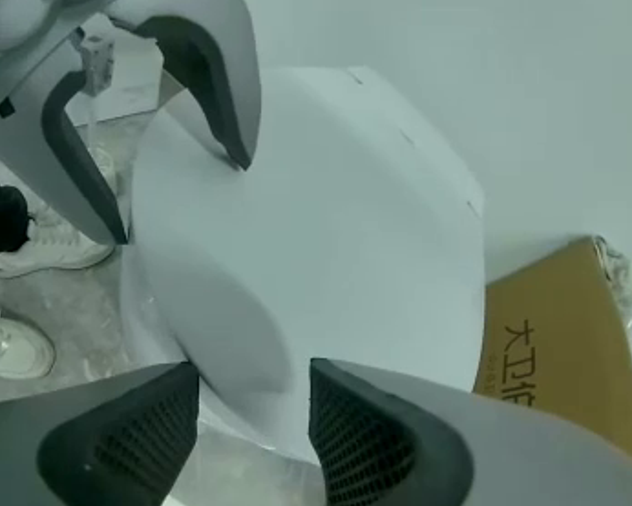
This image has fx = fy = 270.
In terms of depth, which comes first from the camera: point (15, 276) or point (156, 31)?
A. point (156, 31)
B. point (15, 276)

A

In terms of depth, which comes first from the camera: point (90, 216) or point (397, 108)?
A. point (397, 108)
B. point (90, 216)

B

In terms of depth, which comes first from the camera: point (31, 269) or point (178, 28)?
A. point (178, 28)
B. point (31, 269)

A

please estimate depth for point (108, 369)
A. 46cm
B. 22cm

A

